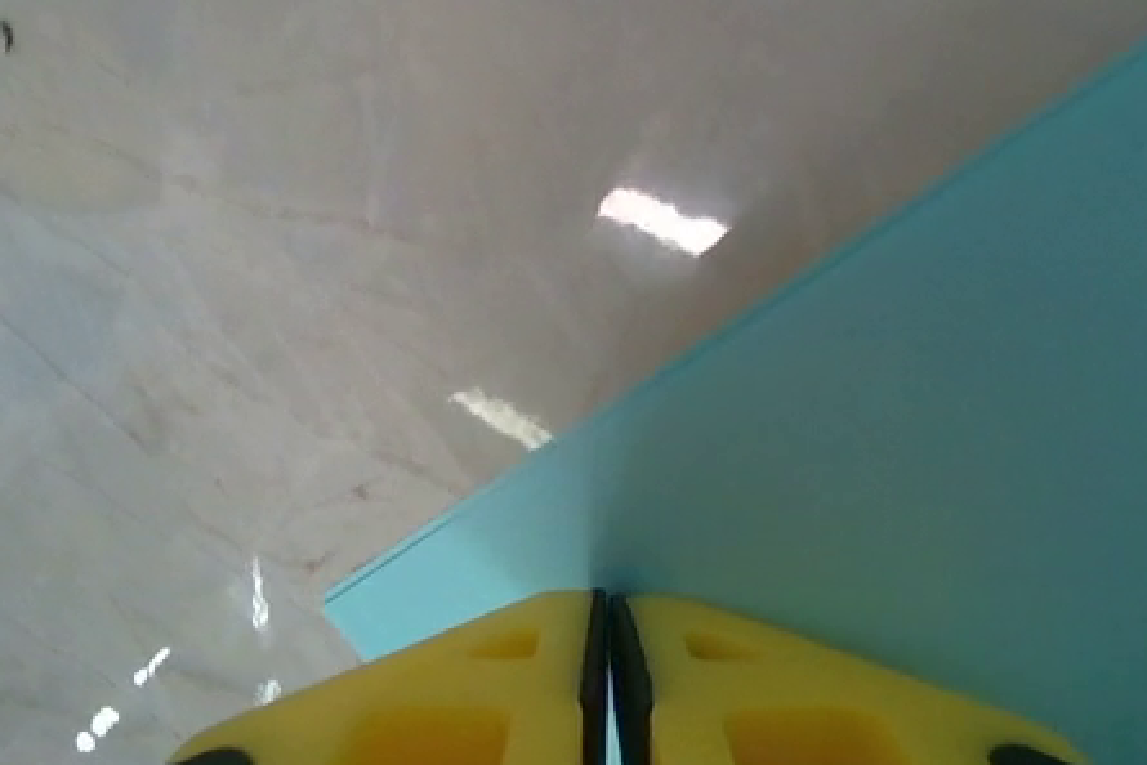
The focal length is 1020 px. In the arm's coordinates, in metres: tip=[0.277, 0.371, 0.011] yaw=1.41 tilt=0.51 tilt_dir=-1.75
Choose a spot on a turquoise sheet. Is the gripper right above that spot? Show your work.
Turquoise sheet: pixel (1081, 449)
Where the gripper would land: (622, 635)
Error right in the image ≈ 0.034 m
Error up in the image ≈ 0.034 m
Image right, in the arm's axes = (cos(yaw), sin(yaw)) = (cos(1.41), sin(1.41)) = (0.160, 0.987)
Image up, in the arm's axes = (-sin(yaw), cos(yaw)) = (-0.987, 0.160)
Move = error right × image right + error up × image up = 0.034 × (0.160, 0.987) + 0.034 × (-0.987, 0.160) = (-0.028, 0.039) m
Target = tip + move = (0.277, 0.371) + (-0.028, 0.039) = (0.249, 0.410) m
Distance to move = √((-0.028)² + 0.039²) = 0.048 m
Lined up (within 0.02 m)? 0.048 ≥ 0.02, so no
